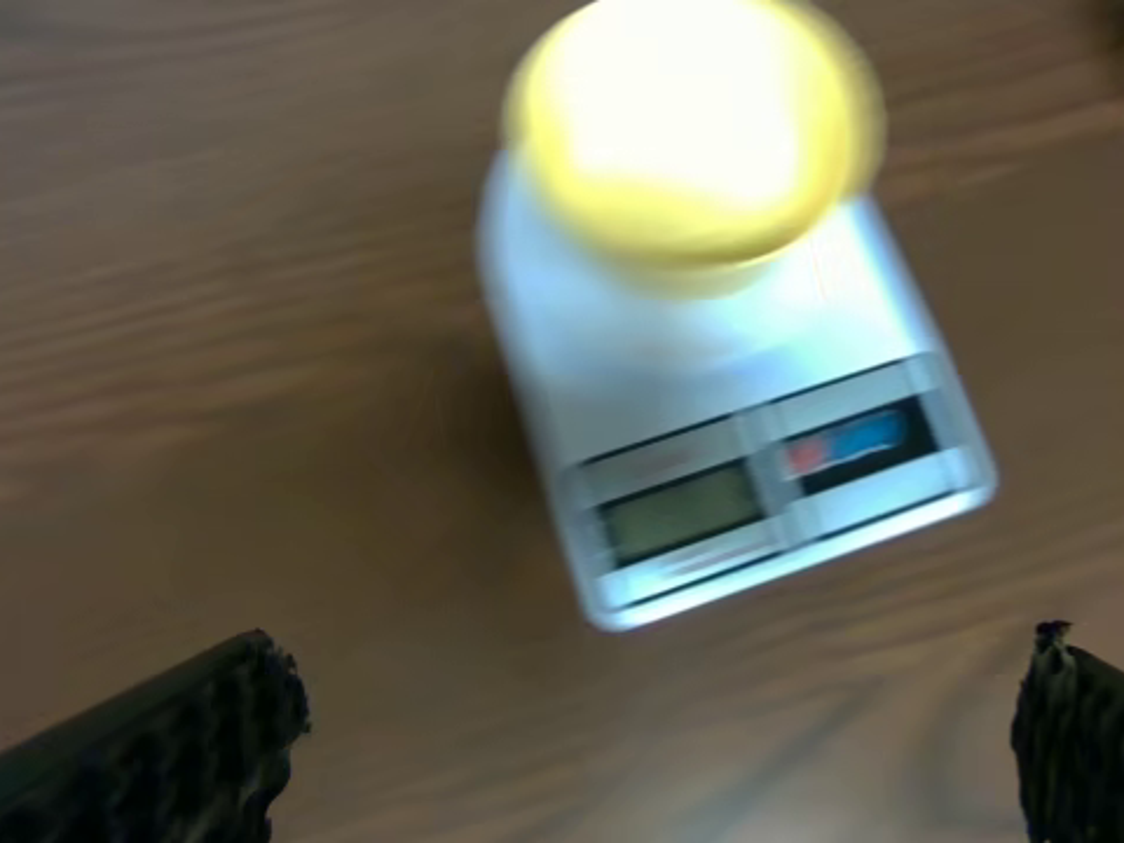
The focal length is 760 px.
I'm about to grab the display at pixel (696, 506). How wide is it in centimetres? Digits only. 2.2
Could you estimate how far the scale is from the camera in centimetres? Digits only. 28.3
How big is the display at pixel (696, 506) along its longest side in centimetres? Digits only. 5.5
